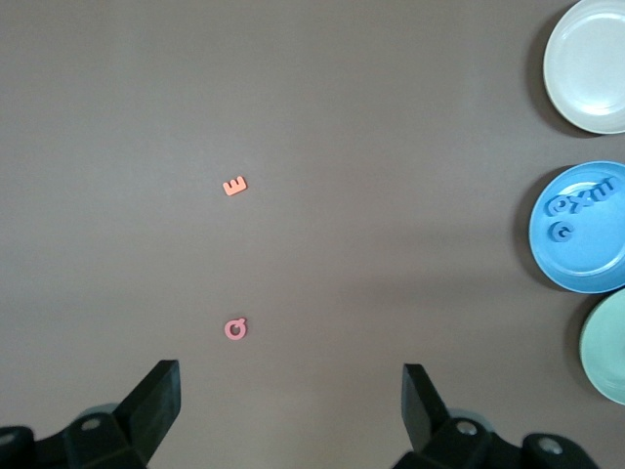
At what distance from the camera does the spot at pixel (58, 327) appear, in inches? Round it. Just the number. 24
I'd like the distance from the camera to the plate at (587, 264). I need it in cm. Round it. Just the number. 58
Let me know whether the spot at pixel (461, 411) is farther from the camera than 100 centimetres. no
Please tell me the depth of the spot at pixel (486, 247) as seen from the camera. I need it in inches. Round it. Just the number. 23
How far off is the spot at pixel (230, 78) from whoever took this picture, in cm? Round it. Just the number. 57
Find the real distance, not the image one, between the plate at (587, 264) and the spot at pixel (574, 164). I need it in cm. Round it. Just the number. 16
